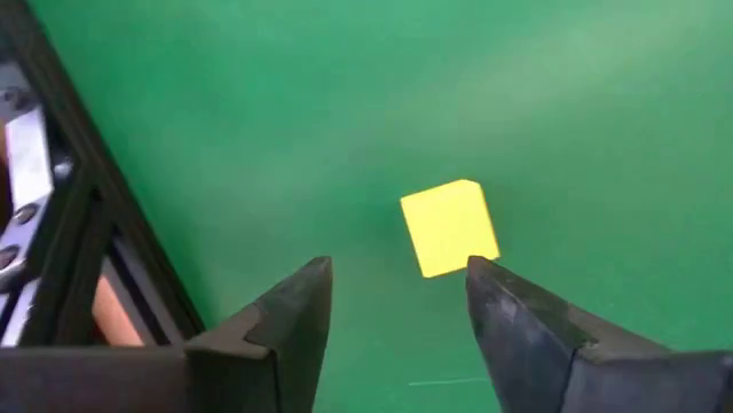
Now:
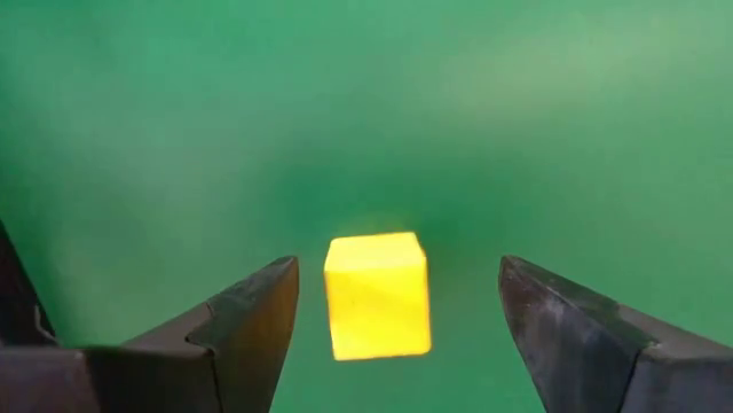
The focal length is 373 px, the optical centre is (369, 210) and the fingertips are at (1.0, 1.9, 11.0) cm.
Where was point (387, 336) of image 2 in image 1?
[461, 253]
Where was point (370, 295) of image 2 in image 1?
[441, 222]
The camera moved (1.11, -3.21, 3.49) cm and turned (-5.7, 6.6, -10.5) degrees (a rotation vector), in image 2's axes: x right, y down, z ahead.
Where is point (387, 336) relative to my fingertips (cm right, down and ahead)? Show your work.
Same point in image 1: (461, 253)
Lens distortion: small
With the camera's turn undone = (461, 253) rotated by (5.7, -6.6, 10.5) degrees = (410, 227)
Parallax in y = 227 − 336 = -109 px
Pixels from centre = 227 − 210 = 17 px
Depth = (focal length × move down − pixels from centre × move ahead) ÷ parallax = (373 × (-3.21) − 17 × 3.49) ÷ (-109) = (-1197.33 − 59.33) ÷ (-109) = -1256.66 ÷ (-109) = 11.5 cm
Right of the camera = (x − centre x) × depth ÷ focal length = (387 − 369) × 11.5 ÷ 373 = 0.6 cm
Down from the camera = (y − centre y) × depth ÷ focal length = (336 − 210) × 11.5 ÷ 373 = 3.9 cm
Offset = (right, down, depth) − fingertips = (0.6, 3.9, 11.5) − (1.0, 1.9, 11.0) = (-0.4, 2.0, 0.5) cm
Would closing now pinch that exact spot? no
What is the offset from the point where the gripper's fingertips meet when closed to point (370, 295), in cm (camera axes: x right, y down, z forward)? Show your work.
Same point in image 1: (441, 222)
Lens distortion: small
With the camera's turn undone = (441, 222) rotated by (5.7, -6.6, 10.5) degrees = (397, 194)
Parallax in y = 194 − 295 = -101 px
Pixels from centre = 194 − 210 = -16 px
Depth = (focal length × move down − pixels from centre × move ahead) ÷ parallax = (373 × (-3.21) − (-16) × 3.49) ÷ (-101) = (-1197.33 − (-55.84)) ÷ (-101) = -1141.49 ÷ (-101) = 11.3 cm
Right of the camera = (x − centre x) × depth ÷ focal length = (370 − 369) × 11.3 ÷ 373 = 0.0 cm
Down from the camera = (y − centre y) × depth ÷ focal length = (295 − 210) × 11.3 ÷ 373 = 2.6 cm
Offset = (right, down, depth) − fingertips = (0.0, 2.6, 11.3) − (1.0, 1.9, 11.0) = (-1.0, 0.7, 0.3) cm
Would closing now pinch that exact spot? yes
